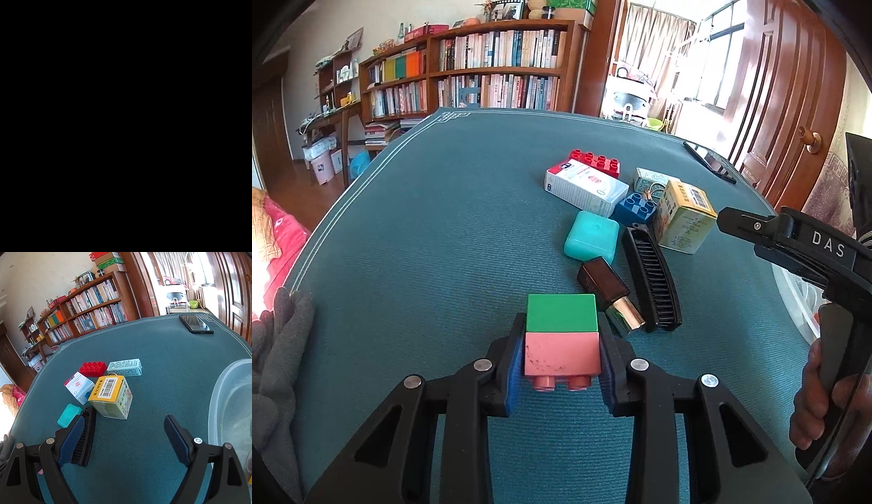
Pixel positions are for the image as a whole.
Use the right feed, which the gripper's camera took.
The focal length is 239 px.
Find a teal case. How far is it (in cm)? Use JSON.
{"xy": [592, 240], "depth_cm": 18.2}
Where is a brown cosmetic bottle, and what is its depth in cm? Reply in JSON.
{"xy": [608, 294], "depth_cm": 14.9}
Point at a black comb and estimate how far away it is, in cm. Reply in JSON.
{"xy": [653, 277], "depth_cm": 17.2}
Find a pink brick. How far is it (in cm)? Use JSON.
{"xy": [562, 357], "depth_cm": 9.1}
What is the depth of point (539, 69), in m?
0.837
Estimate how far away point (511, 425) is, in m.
0.104
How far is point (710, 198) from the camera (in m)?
0.304
